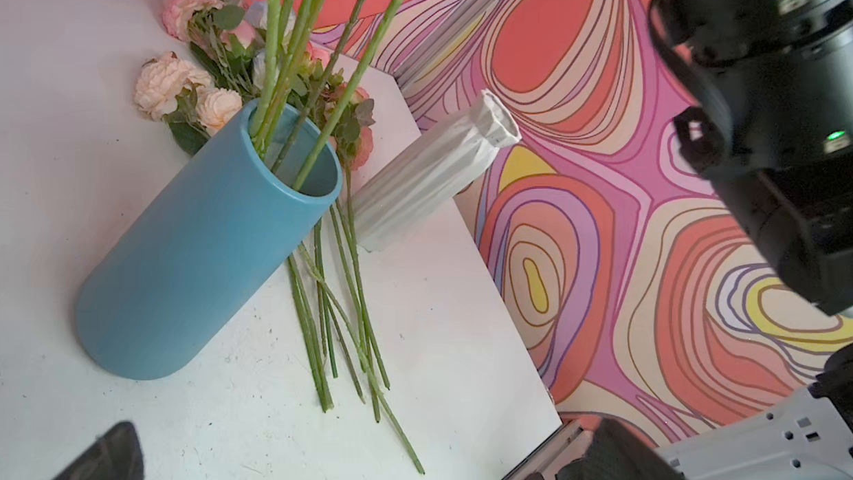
Input: The blue vase: how far in front of the fingers, along the direction the hand points in millimetres?
Output: around 151 millimetres
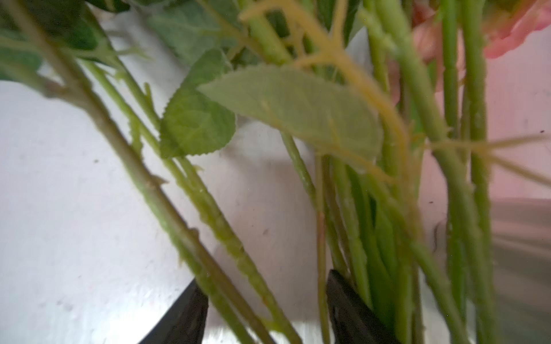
Input: The stem at 322,274: how far in front of the fingers, along the direction the hand points in millimetres?
Output: around 9 millimetres
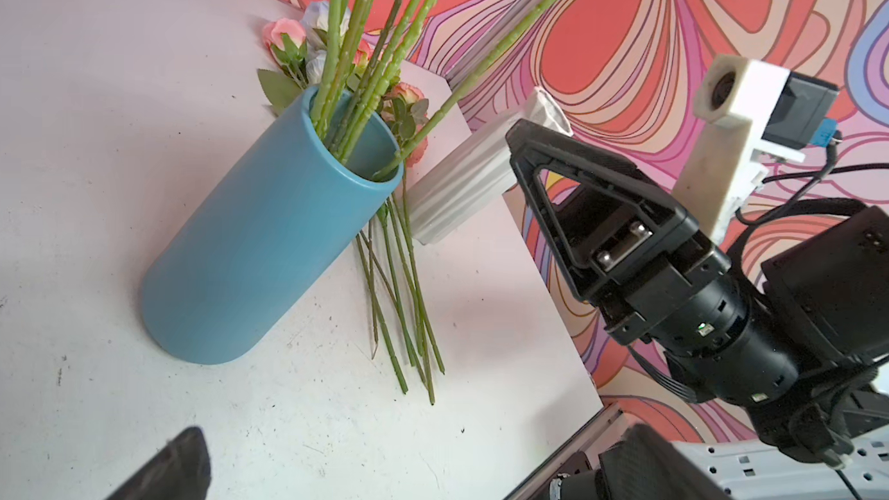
Input: The blue vase: how far in front of the fingers, along the direction the hand points in millimetres?
Output: around 142 millimetres
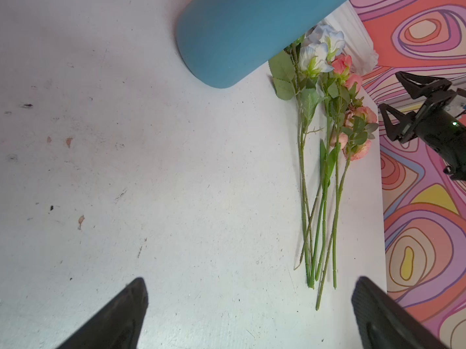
Input: The blue vase: how far in front of the fingers, along the direction the hand points in millimetres?
Output: around 171 millimetres
